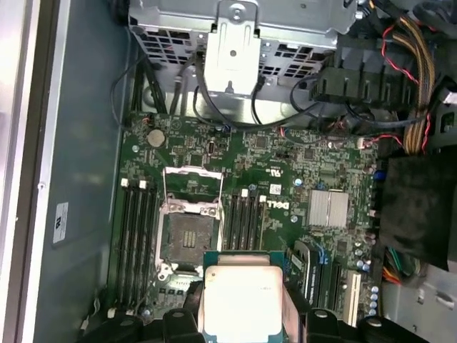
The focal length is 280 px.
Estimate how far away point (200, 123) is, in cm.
33.6
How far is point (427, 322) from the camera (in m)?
0.273
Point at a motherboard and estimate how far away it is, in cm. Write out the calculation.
Position in the image: (202, 187)
Opposite edges: (114, 213), (368, 234)
Apparent size = √((368 - 114)² + (234 - 213)²) = 255 px
Real size ≈ 30.5 cm
Depth = focal length · real size / apparent size = 280 · 30.5 / 255 = 33.5 cm
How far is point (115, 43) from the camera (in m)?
0.287
